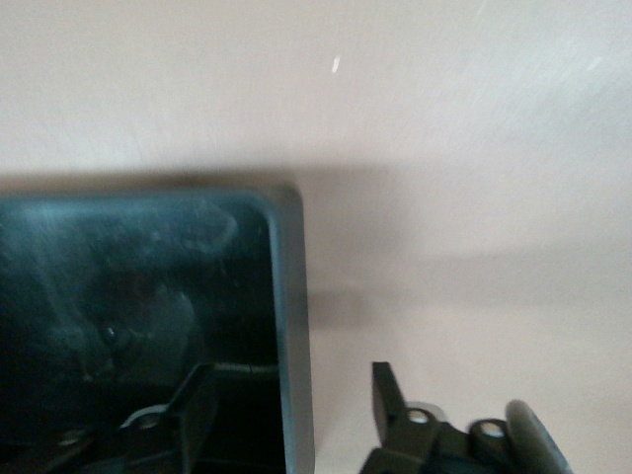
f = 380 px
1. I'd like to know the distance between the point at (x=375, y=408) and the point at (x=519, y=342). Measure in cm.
15.7
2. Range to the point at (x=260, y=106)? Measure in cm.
23.3
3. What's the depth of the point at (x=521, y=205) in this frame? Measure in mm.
226
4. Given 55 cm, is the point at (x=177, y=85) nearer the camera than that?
Yes.
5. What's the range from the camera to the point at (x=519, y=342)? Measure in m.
0.248
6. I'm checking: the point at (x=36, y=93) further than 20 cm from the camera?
Yes.
